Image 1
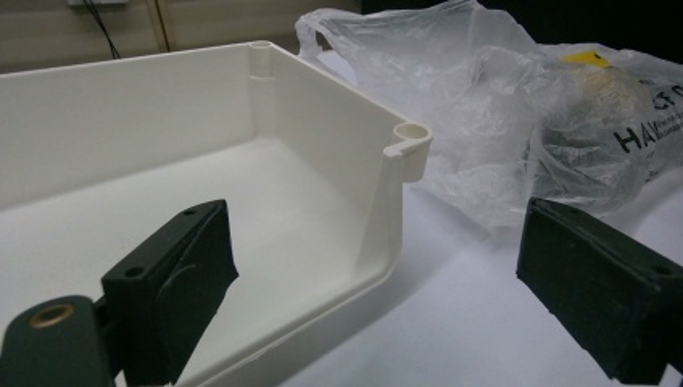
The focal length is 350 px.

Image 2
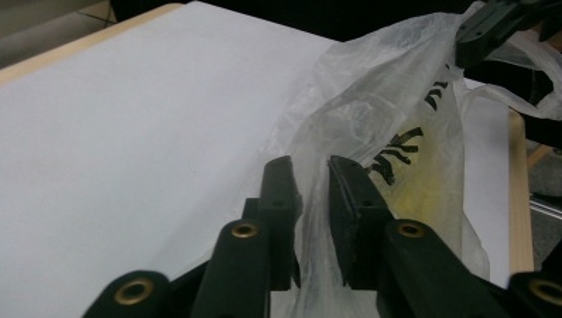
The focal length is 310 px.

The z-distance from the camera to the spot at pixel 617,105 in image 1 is 0.207 m.
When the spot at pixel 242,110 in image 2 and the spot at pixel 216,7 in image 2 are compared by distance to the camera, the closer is the spot at pixel 242,110 in image 2.
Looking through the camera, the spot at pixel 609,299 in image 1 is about 0.069 m away.
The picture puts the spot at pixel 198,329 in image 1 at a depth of 0.079 m.
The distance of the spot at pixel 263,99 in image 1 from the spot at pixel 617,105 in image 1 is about 0.247 m.
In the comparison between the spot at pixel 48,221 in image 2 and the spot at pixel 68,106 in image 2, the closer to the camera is the spot at pixel 48,221 in image 2.
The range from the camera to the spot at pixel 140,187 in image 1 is 0.254 m.
